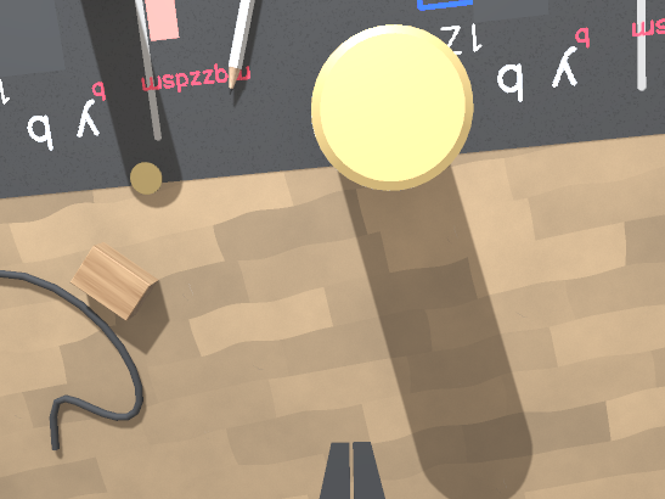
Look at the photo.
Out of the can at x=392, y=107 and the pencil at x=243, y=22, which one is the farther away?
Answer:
the pencil
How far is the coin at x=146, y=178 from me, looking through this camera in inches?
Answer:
14.4in
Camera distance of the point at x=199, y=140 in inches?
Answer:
14.3in
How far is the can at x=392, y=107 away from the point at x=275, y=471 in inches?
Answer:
10.7in
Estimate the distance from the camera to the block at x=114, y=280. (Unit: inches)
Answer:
14.3in
